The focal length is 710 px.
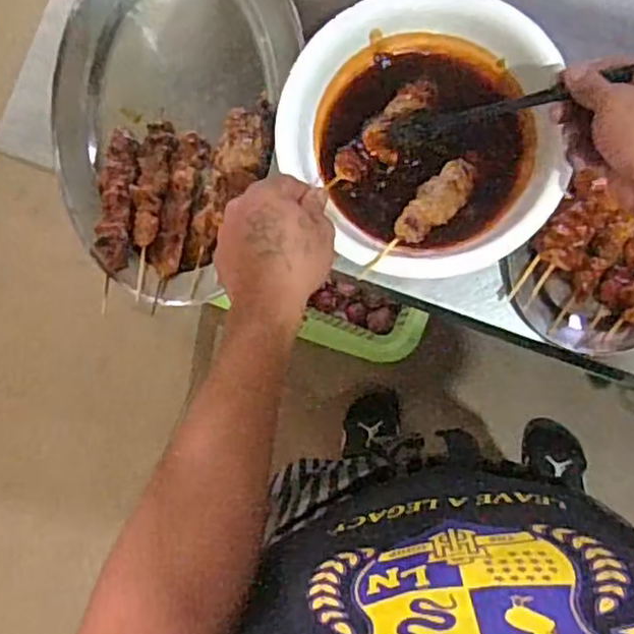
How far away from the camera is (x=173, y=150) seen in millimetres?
710

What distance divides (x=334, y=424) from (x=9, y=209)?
33.36 inches

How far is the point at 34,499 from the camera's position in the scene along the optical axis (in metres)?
1.500

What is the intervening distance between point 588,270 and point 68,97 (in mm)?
538

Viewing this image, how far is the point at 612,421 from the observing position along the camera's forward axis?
132.6 cm

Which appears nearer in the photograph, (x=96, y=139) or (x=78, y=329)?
(x=96, y=139)

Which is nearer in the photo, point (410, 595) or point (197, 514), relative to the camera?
point (410, 595)

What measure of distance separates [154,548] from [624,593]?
0.242m

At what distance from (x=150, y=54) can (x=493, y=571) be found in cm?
62.2

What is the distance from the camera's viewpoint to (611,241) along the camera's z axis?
63.8 cm

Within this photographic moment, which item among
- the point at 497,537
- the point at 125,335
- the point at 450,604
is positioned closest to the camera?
the point at 450,604

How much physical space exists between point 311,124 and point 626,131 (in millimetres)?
283

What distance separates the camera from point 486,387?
1.387 metres

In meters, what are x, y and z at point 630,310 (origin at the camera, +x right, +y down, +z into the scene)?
(0.274, -0.005, 0.624)

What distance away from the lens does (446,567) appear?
339 millimetres

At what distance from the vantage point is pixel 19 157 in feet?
2.391

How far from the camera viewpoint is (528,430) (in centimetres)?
136.2

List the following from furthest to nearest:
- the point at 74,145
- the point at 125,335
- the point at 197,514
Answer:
1. the point at 125,335
2. the point at 74,145
3. the point at 197,514

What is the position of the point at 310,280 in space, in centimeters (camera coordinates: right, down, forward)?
(-0.4, -2.6, 50.7)

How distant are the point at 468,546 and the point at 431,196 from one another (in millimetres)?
350

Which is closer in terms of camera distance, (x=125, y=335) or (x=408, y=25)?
(x=408, y=25)

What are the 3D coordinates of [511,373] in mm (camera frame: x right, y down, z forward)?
(376, 110, 1380)

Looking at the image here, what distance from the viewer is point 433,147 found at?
64.2 centimetres
